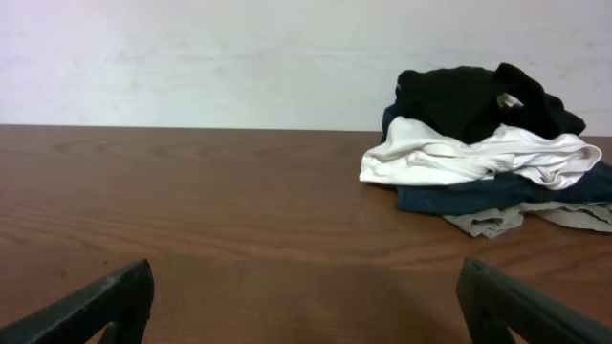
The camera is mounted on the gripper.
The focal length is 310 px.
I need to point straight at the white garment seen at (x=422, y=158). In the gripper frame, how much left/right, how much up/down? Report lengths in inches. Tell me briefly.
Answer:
Move the gripper 5.7 in right and 2.9 in down.
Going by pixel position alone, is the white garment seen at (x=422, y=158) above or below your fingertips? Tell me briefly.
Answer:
In the image, the white garment seen at (x=422, y=158) is above the fingertips.
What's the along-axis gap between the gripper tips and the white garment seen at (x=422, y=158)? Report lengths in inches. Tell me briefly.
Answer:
The white garment: 11.2 in.
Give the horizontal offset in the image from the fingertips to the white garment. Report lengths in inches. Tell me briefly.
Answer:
Best guess: 5.7 in right.
